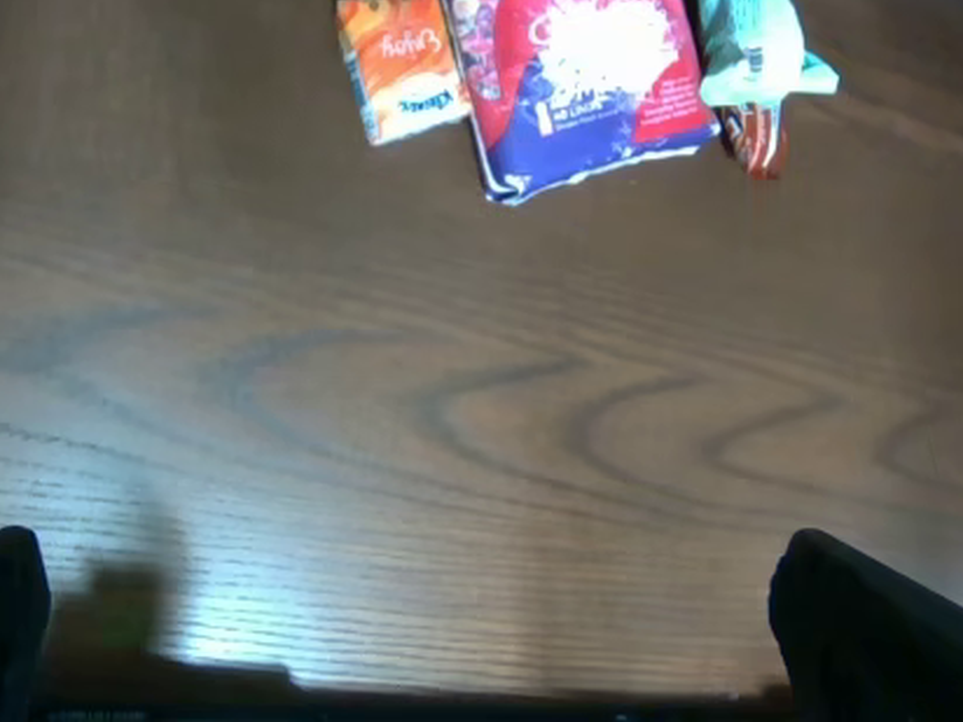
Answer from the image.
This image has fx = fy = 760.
Homework: in the wrist camera image, how far above or below the gripper axis is the orange packet at pixel (393, 24)?
A: 3 cm up
B: 3 cm down
A
Along the viewing direction, how far away is the orange packet at pixel (393, 24)?
A: 39 cm
B: 68 cm
A
